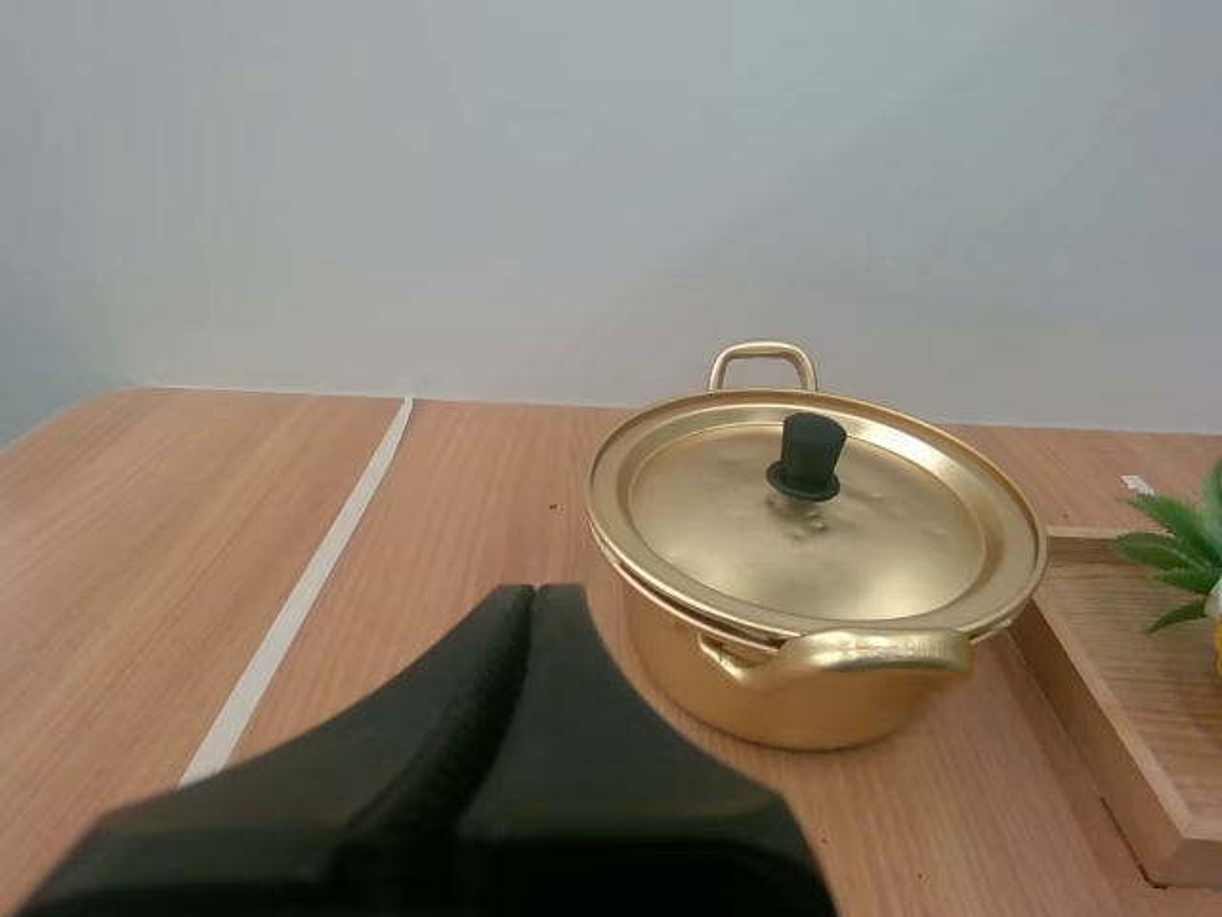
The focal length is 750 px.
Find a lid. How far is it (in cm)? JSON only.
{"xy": [783, 511], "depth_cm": 26.9}
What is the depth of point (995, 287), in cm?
45.3
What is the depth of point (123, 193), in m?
0.44
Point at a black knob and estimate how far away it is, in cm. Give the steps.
Location: (812, 438)
Endpoints: (801, 498), (811, 412)
Span in the image = √((811 - 801)² + (498 - 412)²) = 87 px
Actual span ≈ 3.2 cm
Distance = focal length × actual span / span in the image = 750 × 3.2 / 87 = 27.6 cm
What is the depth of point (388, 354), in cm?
48.8
